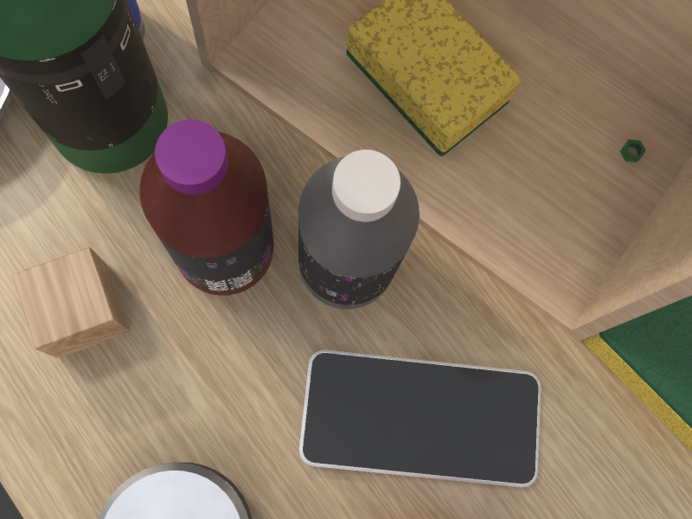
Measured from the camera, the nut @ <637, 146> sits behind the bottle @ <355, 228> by 0.147 m.
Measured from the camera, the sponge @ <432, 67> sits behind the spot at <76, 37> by 0.133 m.
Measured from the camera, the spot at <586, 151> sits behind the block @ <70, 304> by 0.079 m.
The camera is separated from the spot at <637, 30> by 0.484 m.
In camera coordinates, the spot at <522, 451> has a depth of 0.473 m.
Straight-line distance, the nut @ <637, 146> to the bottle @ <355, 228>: 0.244 m.
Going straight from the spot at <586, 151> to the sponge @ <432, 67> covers 0.118 m.
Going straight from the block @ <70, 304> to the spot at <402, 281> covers 0.198 m.
